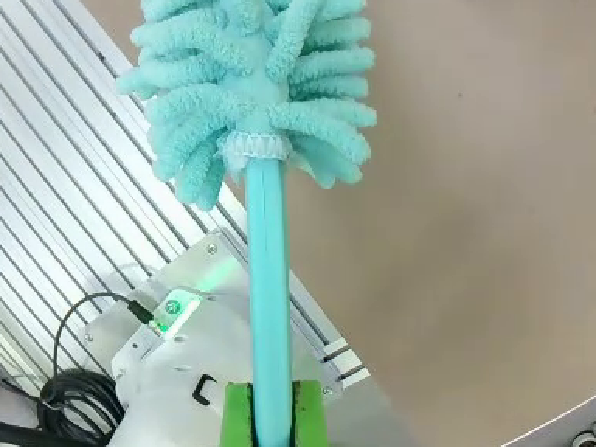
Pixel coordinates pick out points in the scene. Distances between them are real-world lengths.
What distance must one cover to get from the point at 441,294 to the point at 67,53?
44.5 cm

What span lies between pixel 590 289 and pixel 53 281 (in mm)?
580

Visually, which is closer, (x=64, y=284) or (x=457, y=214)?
(x=457, y=214)

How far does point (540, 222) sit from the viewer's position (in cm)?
39.7

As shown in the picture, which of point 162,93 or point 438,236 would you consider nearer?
point 162,93

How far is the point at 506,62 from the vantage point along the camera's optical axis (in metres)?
0.365

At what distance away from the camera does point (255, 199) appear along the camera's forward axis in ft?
0.416

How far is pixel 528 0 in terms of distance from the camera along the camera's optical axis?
0.348 metres

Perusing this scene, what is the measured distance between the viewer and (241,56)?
4.82 inches

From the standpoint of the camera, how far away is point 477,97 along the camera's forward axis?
375mm

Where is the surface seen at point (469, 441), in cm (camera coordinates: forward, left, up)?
(46.8, -16.0, -19.5)

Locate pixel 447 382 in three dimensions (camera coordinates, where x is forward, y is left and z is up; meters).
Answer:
(0.450, -0.129, -0.132)

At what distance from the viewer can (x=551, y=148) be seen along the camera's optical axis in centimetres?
37.8

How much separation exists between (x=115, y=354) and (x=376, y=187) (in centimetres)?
41.0

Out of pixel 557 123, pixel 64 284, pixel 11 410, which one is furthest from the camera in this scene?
pixel 11 410

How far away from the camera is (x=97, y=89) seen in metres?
0.554

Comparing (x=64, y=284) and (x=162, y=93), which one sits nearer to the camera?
(x=162, y=93)

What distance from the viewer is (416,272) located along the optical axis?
423 millimetres

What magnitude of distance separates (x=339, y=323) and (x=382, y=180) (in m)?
0.122

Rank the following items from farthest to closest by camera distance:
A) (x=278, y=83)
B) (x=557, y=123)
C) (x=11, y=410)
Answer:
(x=11, y=410), (x=557, y=123), (x=278, y=83)

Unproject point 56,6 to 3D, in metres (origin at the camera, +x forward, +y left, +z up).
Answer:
(0.531, 0.252, 0.236)

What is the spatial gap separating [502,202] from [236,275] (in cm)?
29.8
